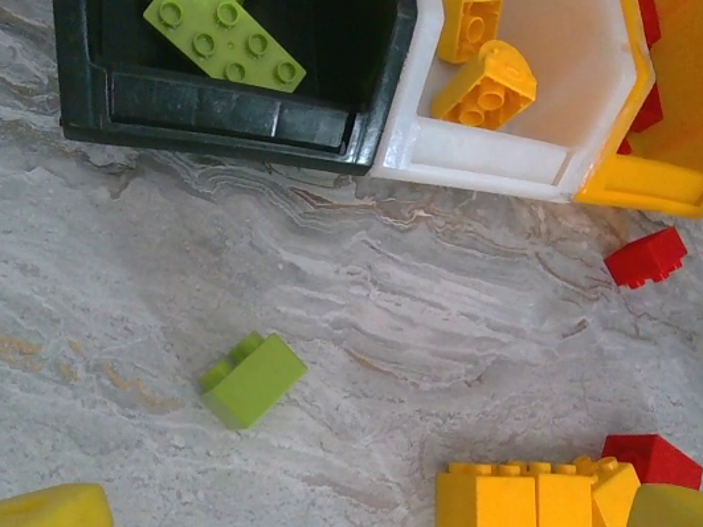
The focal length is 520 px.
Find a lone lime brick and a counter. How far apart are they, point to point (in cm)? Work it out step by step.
Lone lime brick: pixel (252, 380), depth ~ 18.6 cm
Counter: pixel (89, 291), depth ~ 19.9 cm
Offset in the image plane ~ 7.3 cm
Depth offset = 19.9 - 18.6 = 1.3 cm
Straight-line distance = sqrt(offset in the image plane**2 + depth offset**2) = sqrt(7.3**2 + 1.3**2) = 7.4 cm
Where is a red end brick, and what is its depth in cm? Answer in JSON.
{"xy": [652, 456], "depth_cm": 26.3}
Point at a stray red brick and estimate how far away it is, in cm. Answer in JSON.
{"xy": [646, 254], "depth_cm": 29.9}
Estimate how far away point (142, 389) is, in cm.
19.9
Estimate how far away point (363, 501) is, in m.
0.23
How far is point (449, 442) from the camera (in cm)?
25.1
